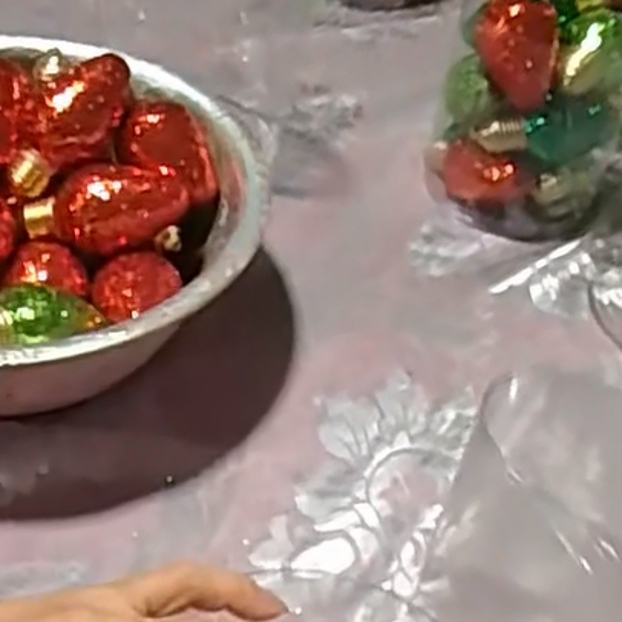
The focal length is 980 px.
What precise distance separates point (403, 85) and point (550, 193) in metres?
0.207

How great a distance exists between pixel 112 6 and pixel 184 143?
44.5 cm

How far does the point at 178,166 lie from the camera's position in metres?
0.573

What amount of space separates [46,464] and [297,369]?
159mm

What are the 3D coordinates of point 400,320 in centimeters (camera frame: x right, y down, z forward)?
(5.8, 0.6, 63.6)

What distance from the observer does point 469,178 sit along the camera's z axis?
0.730 metres

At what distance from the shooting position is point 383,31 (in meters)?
0.923

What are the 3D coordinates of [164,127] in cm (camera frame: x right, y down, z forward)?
(-8.6, -10.7, 57.3)

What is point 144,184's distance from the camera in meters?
0.559

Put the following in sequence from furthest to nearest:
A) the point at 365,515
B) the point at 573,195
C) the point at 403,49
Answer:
the point at 403,49 → the point at 573,195 → the point at 365,515

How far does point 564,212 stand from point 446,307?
144 mm

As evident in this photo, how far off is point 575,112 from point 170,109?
279 mm

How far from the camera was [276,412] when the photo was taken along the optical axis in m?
0.560

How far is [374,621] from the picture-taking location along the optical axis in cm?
47.6

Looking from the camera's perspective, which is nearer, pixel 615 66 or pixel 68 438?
pixel 68 438

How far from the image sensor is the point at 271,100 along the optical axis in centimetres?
81.2

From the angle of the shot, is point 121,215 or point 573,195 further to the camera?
point 573,195

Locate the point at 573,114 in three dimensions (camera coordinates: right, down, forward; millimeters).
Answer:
(178, -134, 675)

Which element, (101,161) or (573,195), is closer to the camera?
(101,161)

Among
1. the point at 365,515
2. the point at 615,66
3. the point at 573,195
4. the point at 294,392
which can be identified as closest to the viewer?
the point at 365,515

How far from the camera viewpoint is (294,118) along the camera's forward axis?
0.798 metres

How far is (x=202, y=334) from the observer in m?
0.629

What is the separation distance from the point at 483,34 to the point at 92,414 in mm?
357
